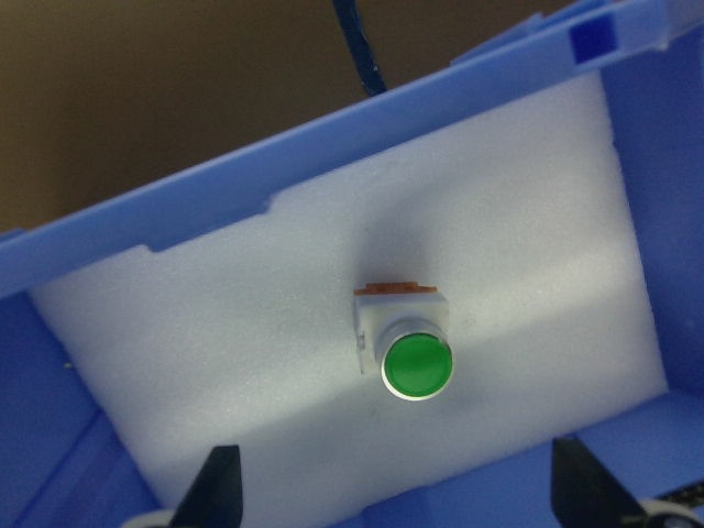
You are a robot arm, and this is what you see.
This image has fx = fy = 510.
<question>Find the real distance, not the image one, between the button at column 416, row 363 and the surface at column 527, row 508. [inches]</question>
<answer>approx 4.6 in</answer>
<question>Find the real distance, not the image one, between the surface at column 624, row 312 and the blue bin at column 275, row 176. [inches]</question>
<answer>approx 9.0 in</answer>
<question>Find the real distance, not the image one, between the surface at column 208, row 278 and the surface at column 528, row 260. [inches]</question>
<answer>approx 6.4 in</answer>
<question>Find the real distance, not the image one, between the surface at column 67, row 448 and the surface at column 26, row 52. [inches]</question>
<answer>approx 7.0 in</answer>
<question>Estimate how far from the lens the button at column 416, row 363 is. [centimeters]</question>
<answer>About 20.5 cm.</answer>
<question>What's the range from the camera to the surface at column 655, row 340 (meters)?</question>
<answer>I'd estimate 0.279 m.</answer>
